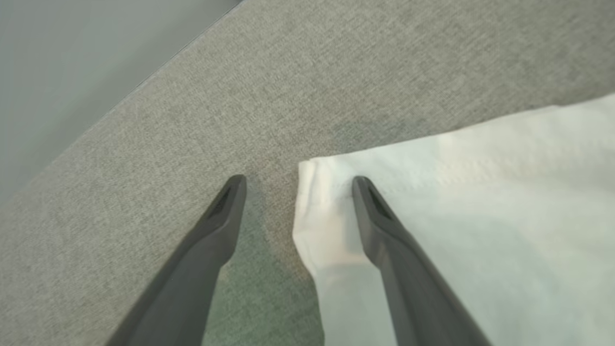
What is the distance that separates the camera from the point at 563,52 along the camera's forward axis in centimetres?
9.7

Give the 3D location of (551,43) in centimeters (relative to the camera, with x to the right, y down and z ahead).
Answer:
(9.0, -4.8, 9.8)

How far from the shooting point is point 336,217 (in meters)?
0.097

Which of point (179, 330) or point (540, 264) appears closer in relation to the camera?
point (179, 330)

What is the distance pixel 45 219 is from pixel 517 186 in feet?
0.656

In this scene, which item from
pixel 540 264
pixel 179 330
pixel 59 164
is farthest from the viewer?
pixel 59 164

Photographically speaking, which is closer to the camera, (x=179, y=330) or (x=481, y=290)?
(x=179, y=330)

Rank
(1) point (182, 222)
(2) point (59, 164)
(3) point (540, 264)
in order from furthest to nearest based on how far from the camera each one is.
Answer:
(2) point (59, 164) → (1) point (182, 222) → (3) point (540, 264)

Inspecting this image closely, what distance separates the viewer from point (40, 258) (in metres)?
0.112

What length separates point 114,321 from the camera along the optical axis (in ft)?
0.329

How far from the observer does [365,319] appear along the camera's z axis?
0.295 feet

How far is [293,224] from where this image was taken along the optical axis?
9.8 cm

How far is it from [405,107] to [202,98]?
0.280 ft

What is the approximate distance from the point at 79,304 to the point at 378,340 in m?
0.121

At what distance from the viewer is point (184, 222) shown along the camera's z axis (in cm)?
10.3

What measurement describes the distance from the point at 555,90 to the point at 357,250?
0.090 metres

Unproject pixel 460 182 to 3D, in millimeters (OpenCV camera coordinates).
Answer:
(53, 3, 95)

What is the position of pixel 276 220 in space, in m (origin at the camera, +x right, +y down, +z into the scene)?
(-0.012, 0.018, 0.099)

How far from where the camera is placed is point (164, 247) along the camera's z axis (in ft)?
0.337

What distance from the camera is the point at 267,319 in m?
0.093

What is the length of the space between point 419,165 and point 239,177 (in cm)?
6.5

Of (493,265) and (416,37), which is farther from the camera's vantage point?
(416,37)

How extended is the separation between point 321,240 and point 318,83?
0.061 m
